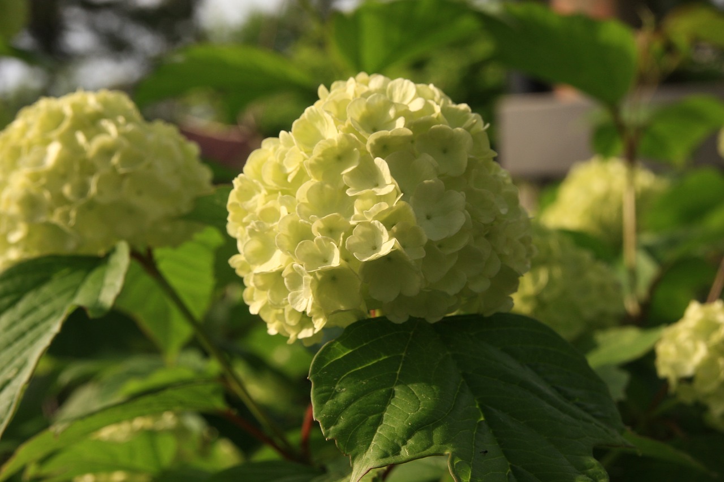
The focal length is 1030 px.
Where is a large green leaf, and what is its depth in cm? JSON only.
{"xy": [464, 398], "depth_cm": 22.7}
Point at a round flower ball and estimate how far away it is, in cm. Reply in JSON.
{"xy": [377, 212], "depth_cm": 22.3}
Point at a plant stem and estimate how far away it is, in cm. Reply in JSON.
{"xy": [218, 356], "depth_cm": 30.0}
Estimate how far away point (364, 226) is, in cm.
22.3
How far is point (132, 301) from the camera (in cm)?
35.4
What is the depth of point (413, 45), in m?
0.408
